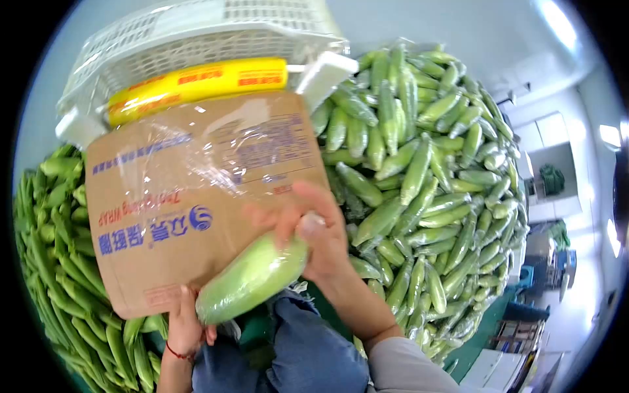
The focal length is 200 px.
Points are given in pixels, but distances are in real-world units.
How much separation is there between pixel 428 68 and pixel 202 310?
3.191 feet

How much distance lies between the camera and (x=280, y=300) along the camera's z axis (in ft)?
1.092

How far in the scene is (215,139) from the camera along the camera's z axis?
0.302 m

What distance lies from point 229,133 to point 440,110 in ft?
2.208

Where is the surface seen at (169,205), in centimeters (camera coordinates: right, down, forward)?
(-24.0, 1.4, 25.5)

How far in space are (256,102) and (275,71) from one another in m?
0.093

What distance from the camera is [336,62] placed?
0.283 meters

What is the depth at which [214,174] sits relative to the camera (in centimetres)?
29.2

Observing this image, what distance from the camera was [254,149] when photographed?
12.93 inches

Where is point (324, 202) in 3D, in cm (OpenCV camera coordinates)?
(0.3, 0.6, 19.2)

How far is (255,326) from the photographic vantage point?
0.503m

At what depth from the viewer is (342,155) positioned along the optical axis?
1.888 ft

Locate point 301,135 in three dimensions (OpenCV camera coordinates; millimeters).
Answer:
(-37, -117, 374)

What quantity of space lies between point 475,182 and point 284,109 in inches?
27.54

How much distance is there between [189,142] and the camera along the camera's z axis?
0.911 feet

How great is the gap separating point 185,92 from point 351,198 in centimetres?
52.7

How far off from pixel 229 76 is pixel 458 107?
77.9 cm

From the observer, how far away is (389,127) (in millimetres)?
559

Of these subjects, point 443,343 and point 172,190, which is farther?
point 443,343
